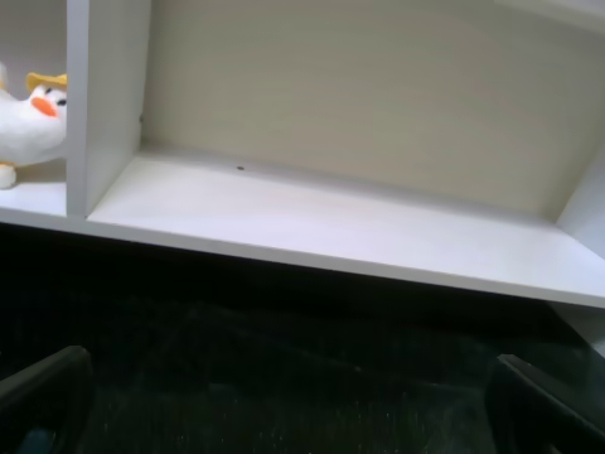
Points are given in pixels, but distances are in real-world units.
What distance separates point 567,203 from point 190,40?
20.91 inches

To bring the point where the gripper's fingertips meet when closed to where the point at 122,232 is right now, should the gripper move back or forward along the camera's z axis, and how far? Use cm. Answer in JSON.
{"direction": "forward", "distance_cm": 19.8}

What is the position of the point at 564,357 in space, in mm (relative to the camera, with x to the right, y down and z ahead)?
(285, 142, 455)

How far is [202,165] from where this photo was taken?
0.442 m

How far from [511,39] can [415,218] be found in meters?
0.236

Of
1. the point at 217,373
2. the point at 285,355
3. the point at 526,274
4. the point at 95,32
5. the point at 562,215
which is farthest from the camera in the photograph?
the point at 562,215

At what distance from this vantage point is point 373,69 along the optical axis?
0.469 metres

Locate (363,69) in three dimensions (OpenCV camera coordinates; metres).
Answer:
(0.068, -0.177, 0.468)

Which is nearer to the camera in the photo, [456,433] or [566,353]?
[456,433]

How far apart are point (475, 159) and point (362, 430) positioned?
0.379 m

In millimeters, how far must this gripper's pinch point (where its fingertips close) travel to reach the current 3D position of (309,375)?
252

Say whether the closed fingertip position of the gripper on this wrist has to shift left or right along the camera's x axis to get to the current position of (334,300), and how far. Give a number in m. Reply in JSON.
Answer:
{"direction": "right", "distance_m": 0.037}

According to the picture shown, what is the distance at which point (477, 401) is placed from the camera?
0.354 meters

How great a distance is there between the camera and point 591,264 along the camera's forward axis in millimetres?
478

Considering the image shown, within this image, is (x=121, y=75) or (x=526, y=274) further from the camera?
(x=526, y=274)

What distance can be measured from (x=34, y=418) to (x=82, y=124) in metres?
0.244

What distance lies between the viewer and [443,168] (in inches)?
21.08

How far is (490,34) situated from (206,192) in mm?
363

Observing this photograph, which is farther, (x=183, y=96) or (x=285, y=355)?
(x=183, y=96)

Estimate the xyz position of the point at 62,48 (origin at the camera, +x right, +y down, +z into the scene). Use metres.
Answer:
(-0.247, -0.184, 0.416)

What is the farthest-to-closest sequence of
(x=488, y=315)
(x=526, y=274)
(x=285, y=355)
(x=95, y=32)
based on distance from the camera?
(x=488, y=315), (x=526, y=274), (x=285, y=355), (x=95, y=32)

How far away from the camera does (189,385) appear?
0.972 ft

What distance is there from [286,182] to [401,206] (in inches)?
5.29

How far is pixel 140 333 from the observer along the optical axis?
0.332 meters

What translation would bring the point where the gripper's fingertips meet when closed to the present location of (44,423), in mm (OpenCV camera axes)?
(-47, 6, -23)

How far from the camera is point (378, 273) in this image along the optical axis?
340 mm

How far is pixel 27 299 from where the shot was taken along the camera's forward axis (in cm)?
33.5
